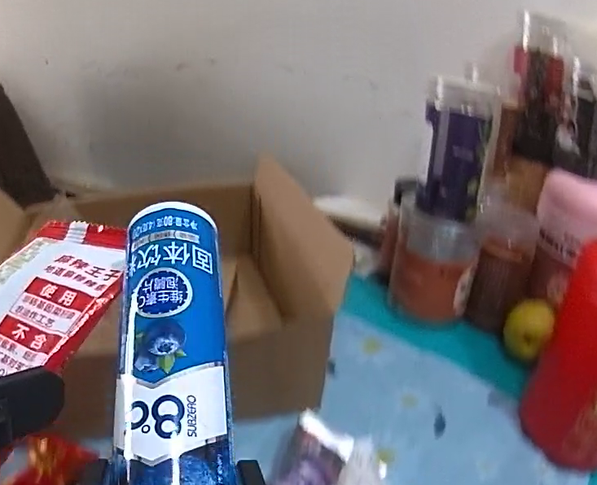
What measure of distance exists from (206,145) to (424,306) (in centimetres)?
51.5

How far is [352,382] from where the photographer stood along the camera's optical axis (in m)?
0.39

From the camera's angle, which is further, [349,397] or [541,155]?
[541,155]

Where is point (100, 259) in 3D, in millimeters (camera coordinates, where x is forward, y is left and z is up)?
(157, 65, -5)

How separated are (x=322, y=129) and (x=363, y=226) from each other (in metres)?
0.16

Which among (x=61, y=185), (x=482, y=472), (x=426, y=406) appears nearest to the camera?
(x=482, y=472)

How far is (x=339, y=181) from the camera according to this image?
2.346ft

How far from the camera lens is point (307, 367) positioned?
328mm

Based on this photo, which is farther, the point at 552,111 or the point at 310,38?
the point at 310,38

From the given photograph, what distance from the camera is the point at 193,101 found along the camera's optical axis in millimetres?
813

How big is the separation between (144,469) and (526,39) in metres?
0.54

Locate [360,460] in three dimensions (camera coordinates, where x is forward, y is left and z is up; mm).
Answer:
(248, -37, -113)

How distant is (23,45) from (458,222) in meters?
1.09

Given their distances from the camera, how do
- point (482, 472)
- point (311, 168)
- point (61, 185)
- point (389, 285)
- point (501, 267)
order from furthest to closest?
1. point (61, 185)
2. point (311, 168)
3. point (389, 285)
4. point (501, 267)
5. point (482, 472)

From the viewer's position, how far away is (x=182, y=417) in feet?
0.32

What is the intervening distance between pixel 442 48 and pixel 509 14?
9.8 centimetres

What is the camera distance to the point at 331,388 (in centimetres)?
37.8

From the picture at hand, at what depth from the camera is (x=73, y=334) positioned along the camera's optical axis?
0.13 m

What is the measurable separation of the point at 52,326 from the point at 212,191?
0.37 metres

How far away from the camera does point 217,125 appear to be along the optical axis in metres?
0.80

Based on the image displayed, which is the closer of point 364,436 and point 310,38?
point 364,436

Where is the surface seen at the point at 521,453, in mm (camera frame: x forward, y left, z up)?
(330, -177, -145)

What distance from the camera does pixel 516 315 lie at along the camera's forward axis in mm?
433
